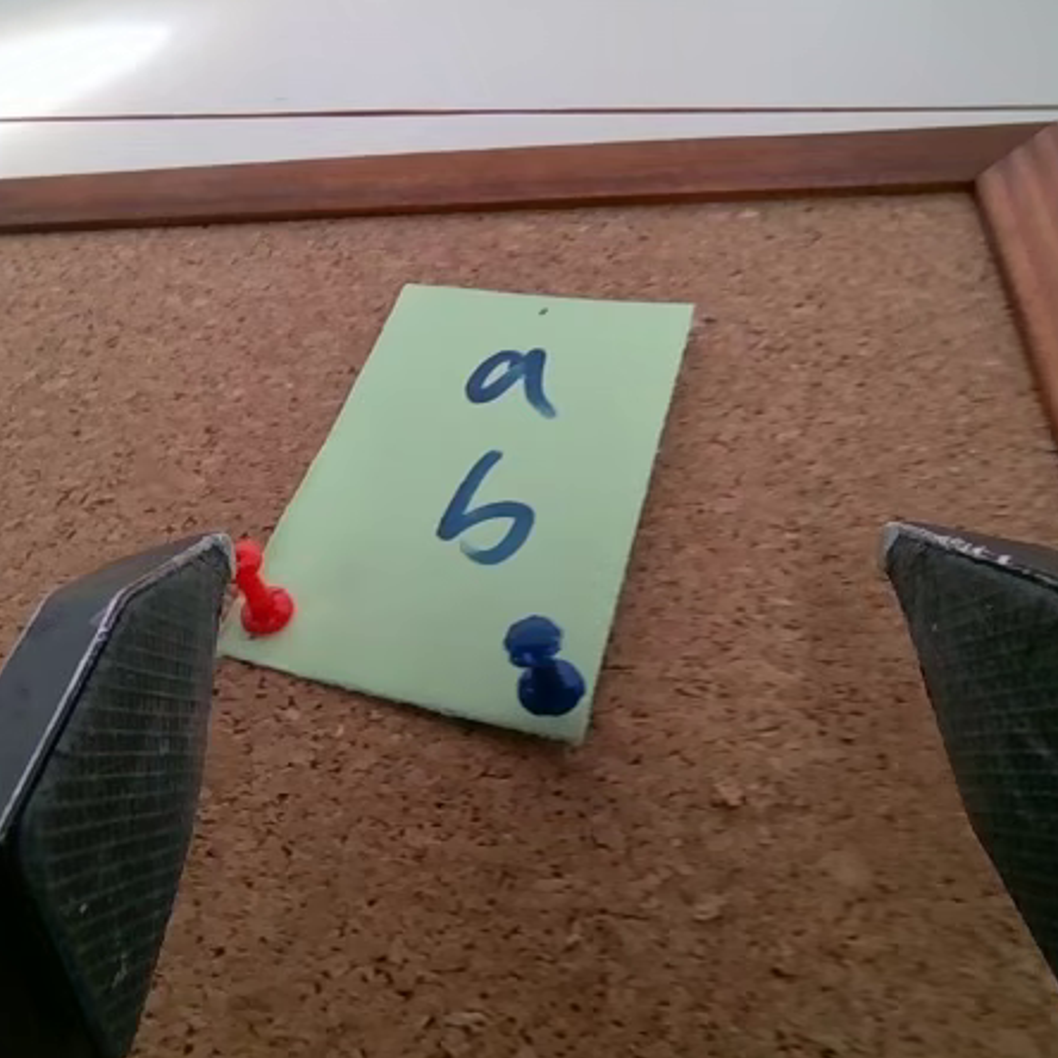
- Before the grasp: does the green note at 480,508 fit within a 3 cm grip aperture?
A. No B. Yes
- A
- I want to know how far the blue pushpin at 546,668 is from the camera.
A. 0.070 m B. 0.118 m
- B
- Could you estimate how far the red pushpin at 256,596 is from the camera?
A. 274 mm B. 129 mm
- B
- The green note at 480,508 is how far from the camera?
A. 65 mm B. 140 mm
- B
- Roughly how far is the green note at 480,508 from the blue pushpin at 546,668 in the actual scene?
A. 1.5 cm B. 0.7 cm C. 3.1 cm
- C
